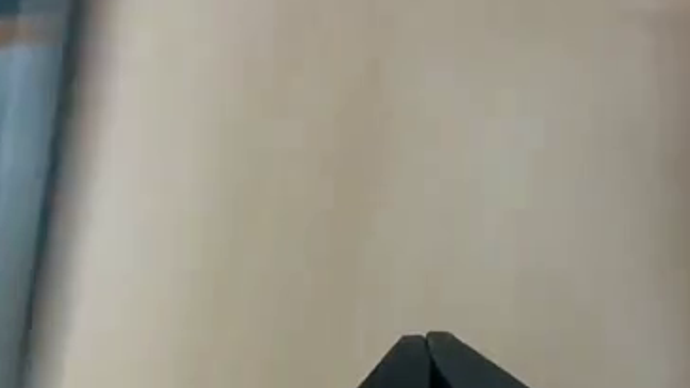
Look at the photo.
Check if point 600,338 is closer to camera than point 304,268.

Yep.

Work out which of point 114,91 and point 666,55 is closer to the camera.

point 666,55

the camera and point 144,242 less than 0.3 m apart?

Nope.

